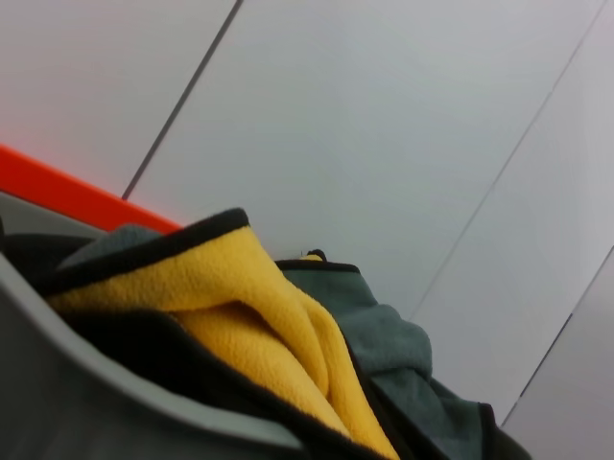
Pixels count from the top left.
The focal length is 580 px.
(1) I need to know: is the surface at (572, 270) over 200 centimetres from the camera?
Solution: no
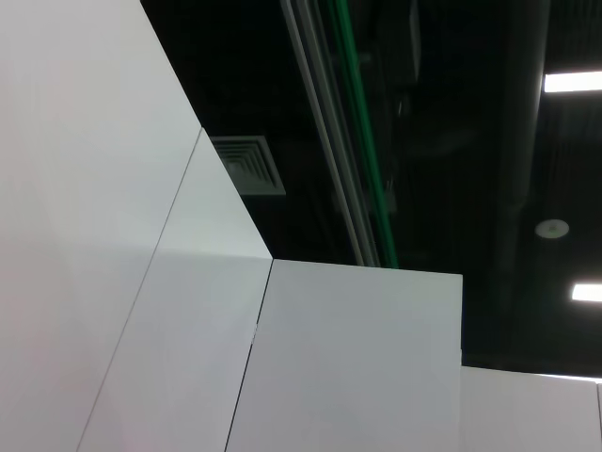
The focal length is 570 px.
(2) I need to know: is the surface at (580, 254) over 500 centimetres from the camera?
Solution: no
